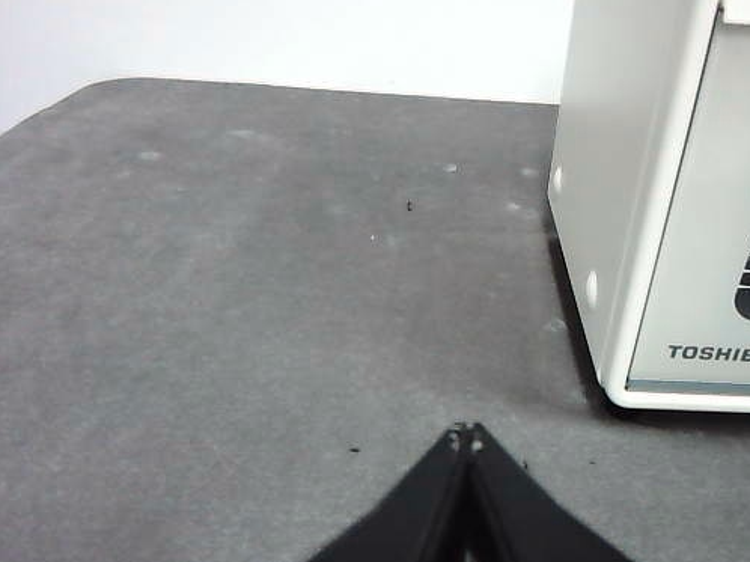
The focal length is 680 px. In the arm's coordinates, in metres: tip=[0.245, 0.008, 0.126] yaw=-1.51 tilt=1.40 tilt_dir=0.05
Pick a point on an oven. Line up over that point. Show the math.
Oven: pixel (681, 172)
Going straight down, the gripper lands: below the image
Error right in the image ≈ 0.069 m
Error up in the image ≈ 0.126 m
Image right, in the arm's axes = (cos(yaw), sin(yaw)) = (cos(-1.51), sin(-1.51)) = (0.061, -0.998)
Image up, in the arm's axes = (-sin(yaw), cos(yaw)) = (0.998, 0.061)
Move = error right × image right + error up × image up = 0.069 × (0.061, -0.998) + 0.126 × (0.998, 0.061) = (0.130, -0.061) m
Target = tip + move = (0.245, 0.008) + (0.130, -0.061) = (0.375, -0.053) m
Length of the move = √(0.130² + (-0.061)²) = 0.144 m
Lined up to begin with (within 0.02 m)? 0.144 ≥ 0.02, so no
